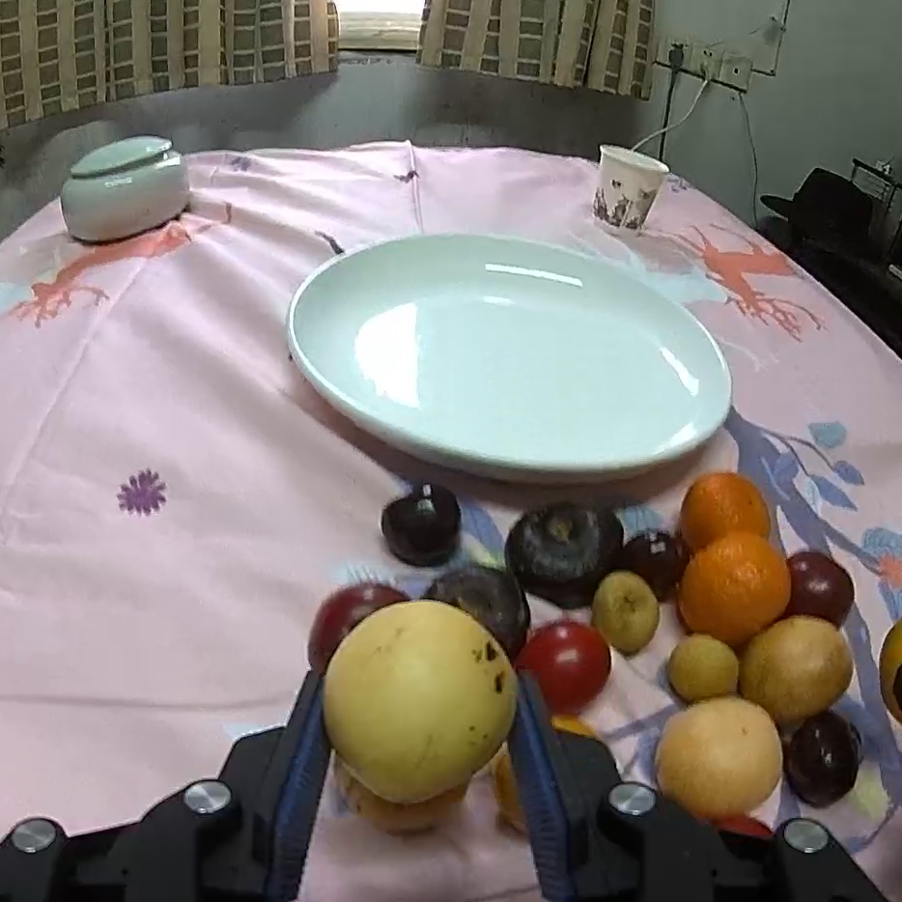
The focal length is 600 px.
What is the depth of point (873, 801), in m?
0.167
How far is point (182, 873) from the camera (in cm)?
6.1
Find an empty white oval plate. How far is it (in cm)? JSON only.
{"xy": [515, 357], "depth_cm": 33.8}
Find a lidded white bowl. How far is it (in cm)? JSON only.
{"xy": [126, 183], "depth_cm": 44.1}
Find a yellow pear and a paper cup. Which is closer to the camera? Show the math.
Yellow pear: pixel (418, 700), depth ≈ 9.6 cm
Paper cup: pixel (631, 183), depth ≈ 47.6 cm
Compare the depths: 9.6 < 47.6
Closer to the camera: yellow pear
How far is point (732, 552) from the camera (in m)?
0.204
